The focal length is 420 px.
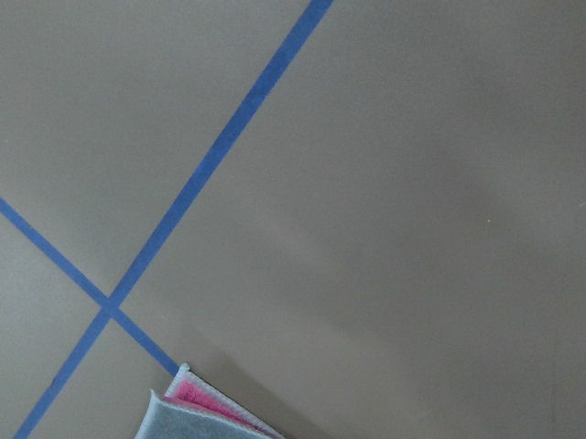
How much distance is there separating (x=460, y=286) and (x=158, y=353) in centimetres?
20.3

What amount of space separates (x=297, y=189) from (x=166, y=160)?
0.087 m

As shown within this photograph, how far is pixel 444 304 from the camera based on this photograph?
0.233 meters

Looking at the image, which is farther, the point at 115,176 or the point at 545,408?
the point at 115,176

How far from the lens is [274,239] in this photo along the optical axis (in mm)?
254

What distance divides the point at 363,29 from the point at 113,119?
0.534ft

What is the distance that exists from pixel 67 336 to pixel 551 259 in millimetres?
324

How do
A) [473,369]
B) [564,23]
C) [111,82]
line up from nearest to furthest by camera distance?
[564,23] < [473,369] < [111,82]

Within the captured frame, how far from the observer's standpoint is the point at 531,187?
21.0cm

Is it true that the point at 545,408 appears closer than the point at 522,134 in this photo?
No

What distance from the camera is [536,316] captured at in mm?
221

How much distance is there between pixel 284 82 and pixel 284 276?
11.3 cm

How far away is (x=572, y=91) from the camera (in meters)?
0.197

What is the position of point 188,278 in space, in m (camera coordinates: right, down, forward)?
(-0.069, 0.040, 0.276)

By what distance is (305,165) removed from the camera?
24.0cm

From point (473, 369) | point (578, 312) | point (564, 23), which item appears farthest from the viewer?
point (473, 369)

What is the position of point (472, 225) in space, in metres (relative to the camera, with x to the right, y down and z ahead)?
(0.094, 0.004, 0.221)

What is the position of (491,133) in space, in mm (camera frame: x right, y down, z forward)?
(99, -42, 211)

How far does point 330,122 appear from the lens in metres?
0.232

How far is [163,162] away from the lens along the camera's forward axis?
0.265m

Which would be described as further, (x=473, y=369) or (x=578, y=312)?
(x=473, y=369)

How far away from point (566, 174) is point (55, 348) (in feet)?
1.171

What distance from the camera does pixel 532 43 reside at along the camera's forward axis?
0.650 ft
